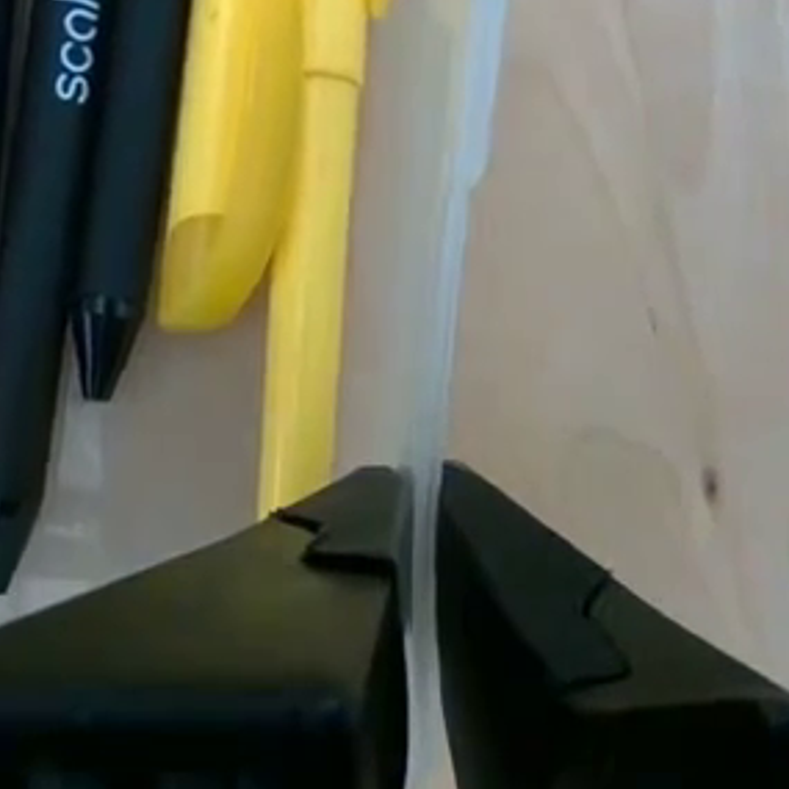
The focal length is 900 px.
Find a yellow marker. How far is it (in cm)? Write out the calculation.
Location: (242, 59)
Endpoints: (182, 80), (298, 94)
Size in pixels = sqrt((298 - 182)^2 + (94 - 80)^2) = 117 px
Real size ≈ 1.5 cm
Depth = focal length * real size / size in pixels = 900 * 1.5 / 117 = 11.5 cm
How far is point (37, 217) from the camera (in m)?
0.12
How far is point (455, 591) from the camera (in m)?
0.08
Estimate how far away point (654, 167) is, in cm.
12.8
